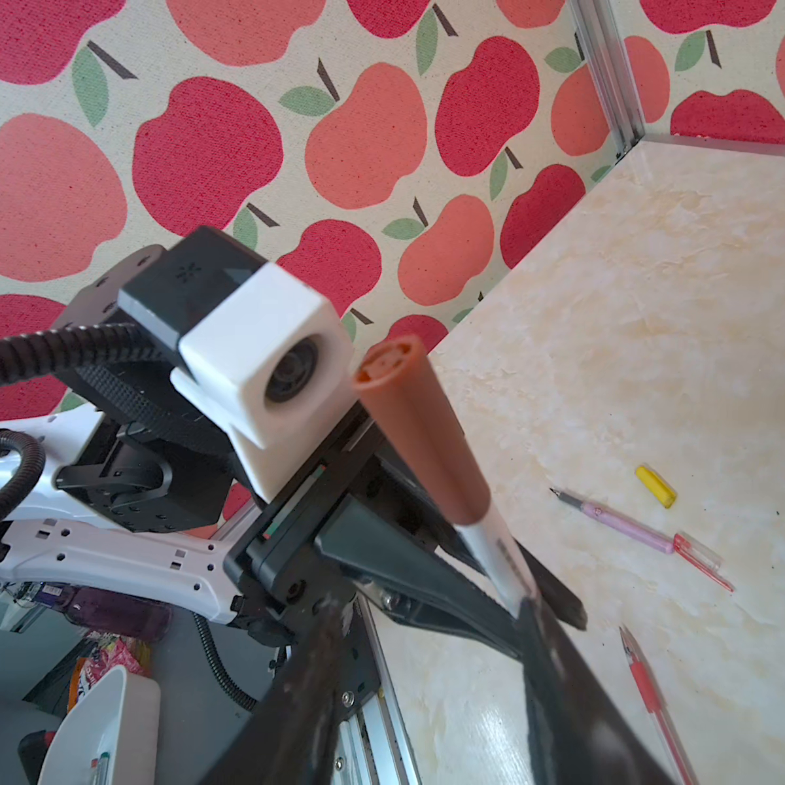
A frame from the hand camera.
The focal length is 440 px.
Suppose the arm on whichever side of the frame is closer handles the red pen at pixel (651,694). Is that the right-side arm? yes
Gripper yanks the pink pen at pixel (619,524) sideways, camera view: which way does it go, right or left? left
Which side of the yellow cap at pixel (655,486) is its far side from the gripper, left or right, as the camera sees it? right
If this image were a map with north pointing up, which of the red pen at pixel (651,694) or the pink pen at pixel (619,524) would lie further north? the pink pen
